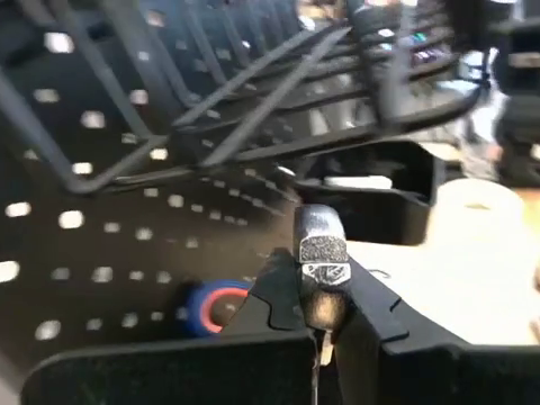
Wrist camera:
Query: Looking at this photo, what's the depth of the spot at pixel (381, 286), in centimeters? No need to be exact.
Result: 8 centimeters
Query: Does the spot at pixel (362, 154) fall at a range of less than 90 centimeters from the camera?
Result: yes
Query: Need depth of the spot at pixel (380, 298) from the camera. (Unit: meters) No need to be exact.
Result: 0.07 meters
